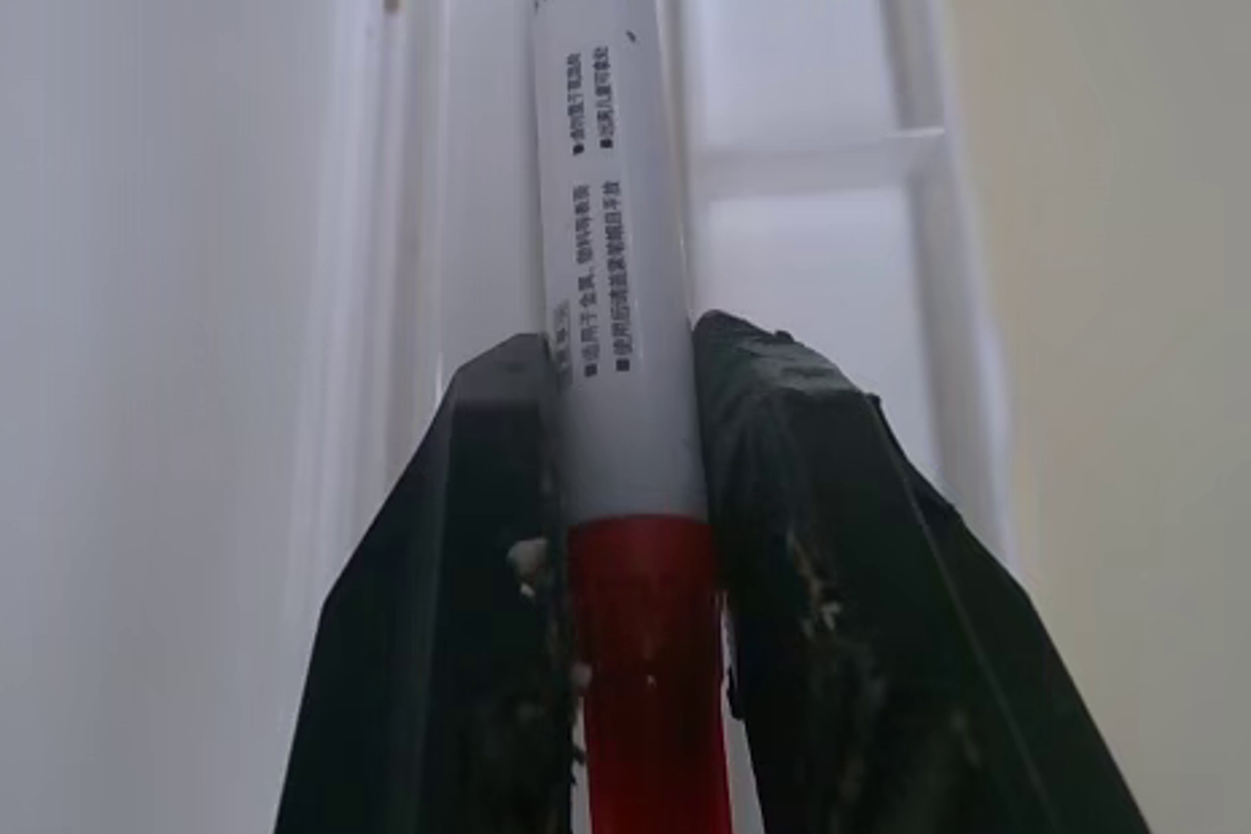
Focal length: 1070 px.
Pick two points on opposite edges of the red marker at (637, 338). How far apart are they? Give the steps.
True span ≈ 1.2 cm
Edge pixels: (551, 346), (688, 334)
Span in pixels = √((688 - 551)² + (346 - 334)²) = 138 px
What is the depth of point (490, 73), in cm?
19.5
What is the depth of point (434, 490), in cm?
7.2
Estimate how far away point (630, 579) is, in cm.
8.3
